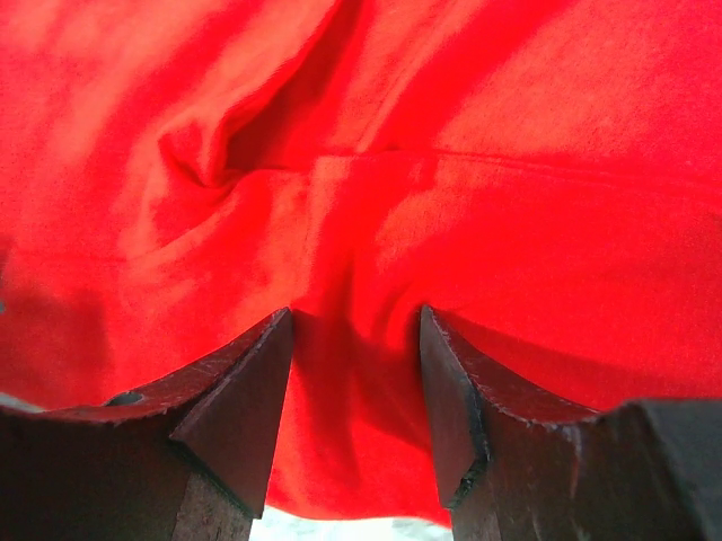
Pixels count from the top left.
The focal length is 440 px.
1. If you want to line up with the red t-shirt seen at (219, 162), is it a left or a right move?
left
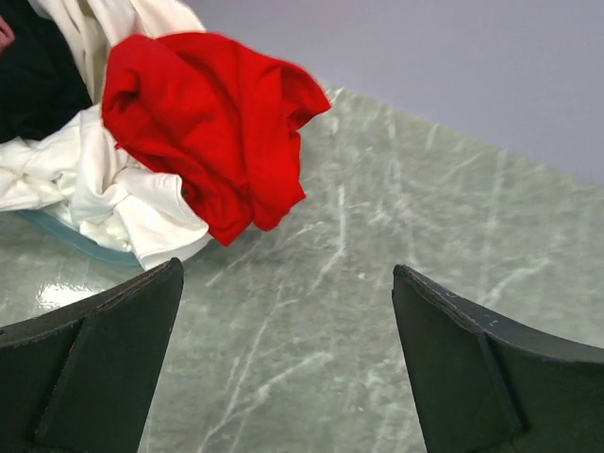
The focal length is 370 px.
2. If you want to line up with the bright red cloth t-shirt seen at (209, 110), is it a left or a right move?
left
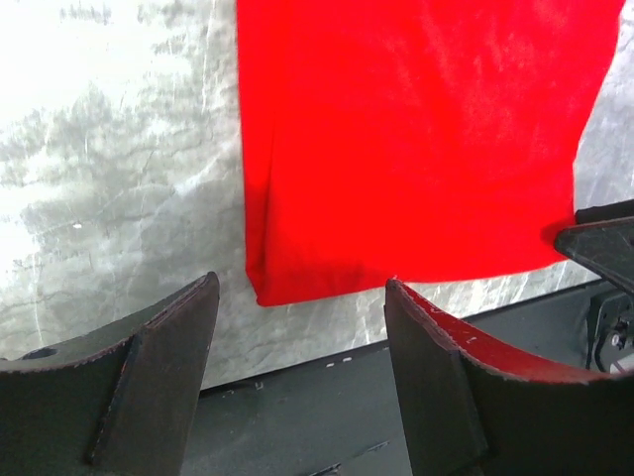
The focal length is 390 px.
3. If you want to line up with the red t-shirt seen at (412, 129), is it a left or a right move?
right
